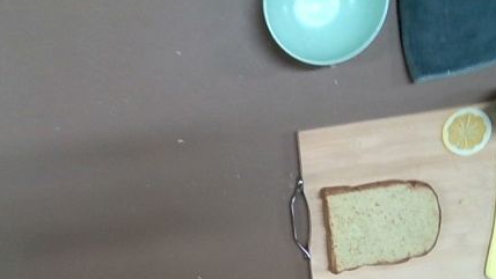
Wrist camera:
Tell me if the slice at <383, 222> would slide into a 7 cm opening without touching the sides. no
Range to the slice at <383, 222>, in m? around 0.588 m
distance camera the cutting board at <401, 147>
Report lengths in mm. around 560 mm
